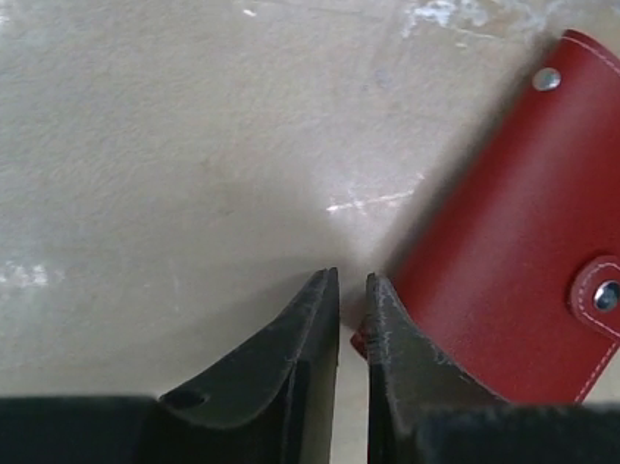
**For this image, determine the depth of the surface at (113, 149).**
~13.9 centimeters

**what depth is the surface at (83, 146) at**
~13.7 centimeters

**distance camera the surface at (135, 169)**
~14.1 centimeters

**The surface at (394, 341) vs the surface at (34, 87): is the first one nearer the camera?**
Yes

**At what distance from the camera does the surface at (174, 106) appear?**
~13.8 centimeters

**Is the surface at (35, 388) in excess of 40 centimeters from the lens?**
No

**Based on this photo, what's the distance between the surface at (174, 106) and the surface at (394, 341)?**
~7.8 centimeters

